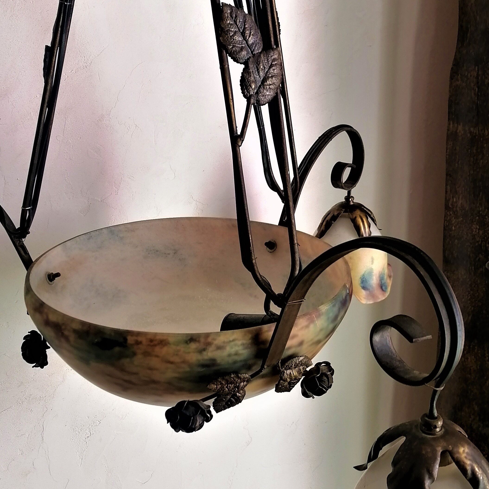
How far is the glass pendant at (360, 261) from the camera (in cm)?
102.8
